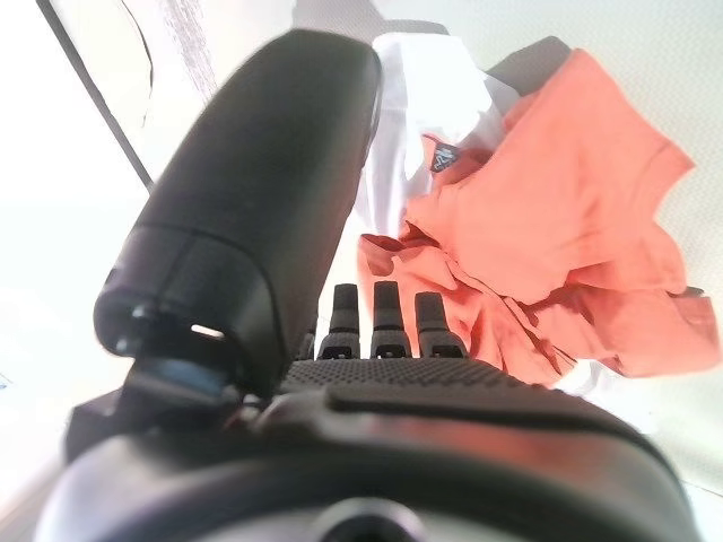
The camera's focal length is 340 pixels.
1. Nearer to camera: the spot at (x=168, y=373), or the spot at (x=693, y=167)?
The spot at (x=168, y=373), by the look of it.
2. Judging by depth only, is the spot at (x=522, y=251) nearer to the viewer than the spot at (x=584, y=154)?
no
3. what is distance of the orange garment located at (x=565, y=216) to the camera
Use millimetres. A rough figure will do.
233 mm from the camera.
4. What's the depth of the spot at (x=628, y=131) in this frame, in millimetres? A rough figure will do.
Somewhere near 212 mm.
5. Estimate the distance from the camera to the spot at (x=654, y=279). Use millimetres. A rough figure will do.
Around 240 mm.
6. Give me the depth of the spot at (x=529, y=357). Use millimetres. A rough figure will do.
Approximately 292 mm.
